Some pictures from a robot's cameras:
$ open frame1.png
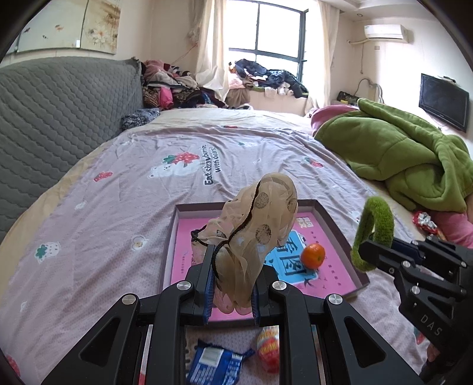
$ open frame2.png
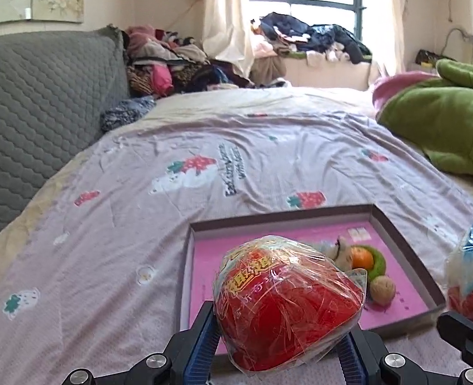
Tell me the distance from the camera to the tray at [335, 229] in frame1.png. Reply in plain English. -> Looks like 309 mm.
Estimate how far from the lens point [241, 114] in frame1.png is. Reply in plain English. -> 1282 mm.
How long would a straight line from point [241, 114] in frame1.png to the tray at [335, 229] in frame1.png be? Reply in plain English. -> I get 1223 mm.
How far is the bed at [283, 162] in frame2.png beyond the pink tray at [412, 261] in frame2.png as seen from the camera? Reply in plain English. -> Estimated 325 mm.
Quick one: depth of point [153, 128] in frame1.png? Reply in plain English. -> Close to 891 mm.
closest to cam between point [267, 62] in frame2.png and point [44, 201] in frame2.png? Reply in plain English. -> The nearer one is point [44, 201] in frame2.png.
